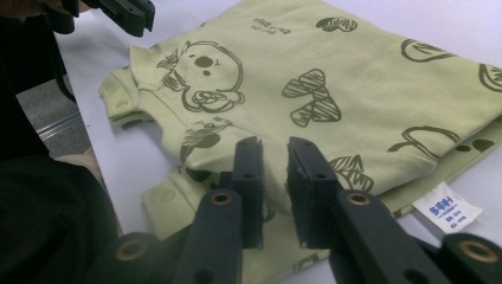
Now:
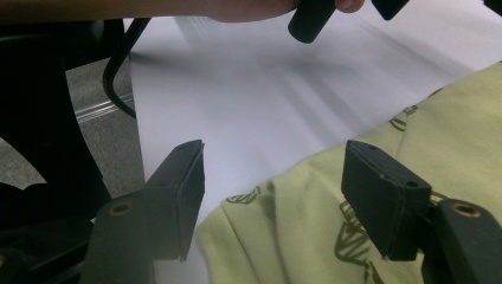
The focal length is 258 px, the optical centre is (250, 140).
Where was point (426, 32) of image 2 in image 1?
out of view
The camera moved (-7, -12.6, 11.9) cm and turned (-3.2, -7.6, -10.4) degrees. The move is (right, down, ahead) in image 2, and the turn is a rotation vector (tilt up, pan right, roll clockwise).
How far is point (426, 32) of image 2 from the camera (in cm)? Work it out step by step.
Same point in image 1: out of view, so can't triangulate
Depth ~ 22.5 cm
